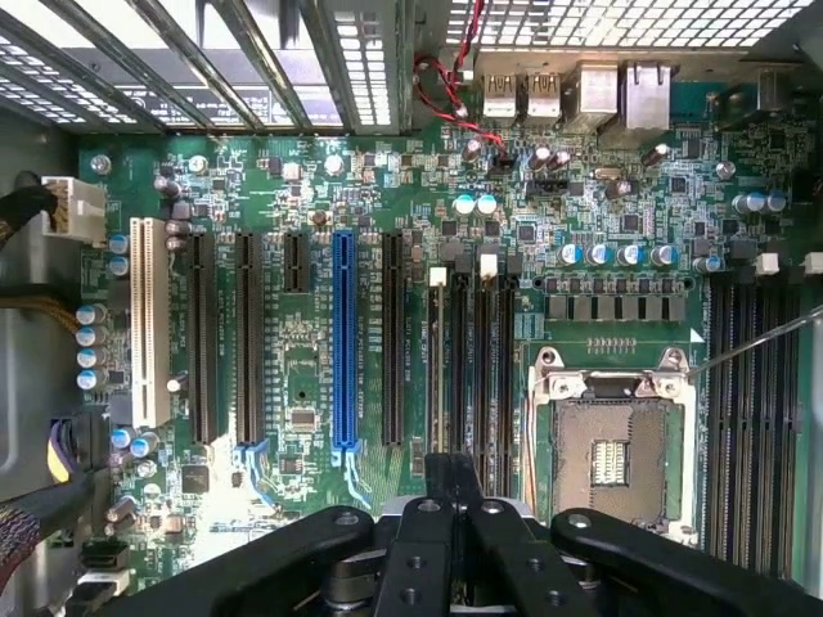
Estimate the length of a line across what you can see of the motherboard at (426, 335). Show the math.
Actual size ≈ 26.9 cm
Edge pixels: (103, 360), (717, 313)
Size in pixels = √((717 - 103)² + (360 - 313)²) = 616 px
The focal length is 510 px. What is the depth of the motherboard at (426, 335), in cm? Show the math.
Distance = focal length × actual size / size in pixels = 510 × 26.9 / 616 = 22.3 cm
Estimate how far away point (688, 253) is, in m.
0.221
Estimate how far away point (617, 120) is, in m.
0.196
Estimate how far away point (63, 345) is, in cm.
21.3
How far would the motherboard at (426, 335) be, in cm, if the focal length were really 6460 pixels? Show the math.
Distance = focal length × actual size / size in pixels = 6460 × 26.9 / 616 = 282.1 cm
